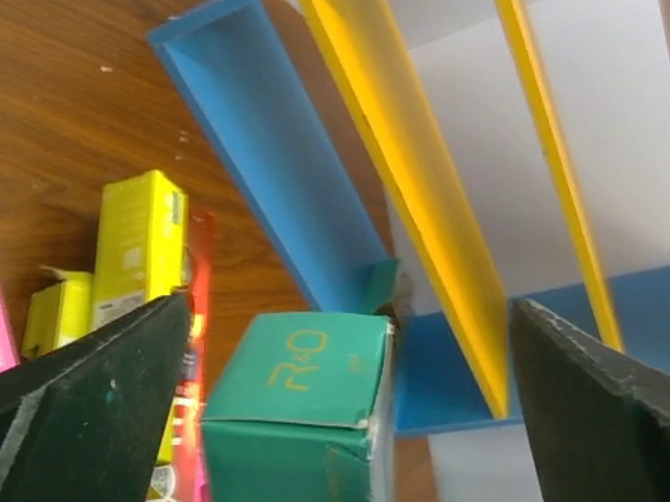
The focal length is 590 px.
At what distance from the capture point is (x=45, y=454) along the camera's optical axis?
89mm

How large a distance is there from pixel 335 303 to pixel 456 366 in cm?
18.9

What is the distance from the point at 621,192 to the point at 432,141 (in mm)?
333

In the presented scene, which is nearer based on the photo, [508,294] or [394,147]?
[394,147]

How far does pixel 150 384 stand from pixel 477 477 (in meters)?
0.786

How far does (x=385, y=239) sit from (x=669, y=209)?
0.386 metres

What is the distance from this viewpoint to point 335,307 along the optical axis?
628mm

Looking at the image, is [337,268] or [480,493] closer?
[337,268]

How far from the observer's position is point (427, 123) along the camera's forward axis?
0.629 m

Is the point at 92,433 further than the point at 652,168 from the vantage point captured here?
No

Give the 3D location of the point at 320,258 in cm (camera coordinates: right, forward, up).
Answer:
(-1.5, 62.4, -0.7)

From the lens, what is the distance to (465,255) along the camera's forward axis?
2.093 feet

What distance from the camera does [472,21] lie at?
87.8 cm

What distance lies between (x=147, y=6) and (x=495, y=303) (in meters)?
0.502

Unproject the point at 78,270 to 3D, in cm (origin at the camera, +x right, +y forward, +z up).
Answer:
(-15.6, 36.8, -1.1)

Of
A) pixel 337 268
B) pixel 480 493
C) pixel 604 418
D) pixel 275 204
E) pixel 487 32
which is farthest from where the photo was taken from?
pixel 487 32

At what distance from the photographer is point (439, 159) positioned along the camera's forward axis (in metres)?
0.633

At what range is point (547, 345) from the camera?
11.5 cm

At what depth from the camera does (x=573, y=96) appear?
818mm

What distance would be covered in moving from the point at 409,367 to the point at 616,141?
16.87 inches

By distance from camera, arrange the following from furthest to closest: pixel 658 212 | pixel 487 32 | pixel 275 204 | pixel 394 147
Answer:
pixel 487 32 → pixel 658 212 → pixel 275 204 → pixel 394 147

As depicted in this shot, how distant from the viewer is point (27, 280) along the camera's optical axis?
0.337 metres

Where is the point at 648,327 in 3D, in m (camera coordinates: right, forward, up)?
(0.353, 0.636, -0.086)
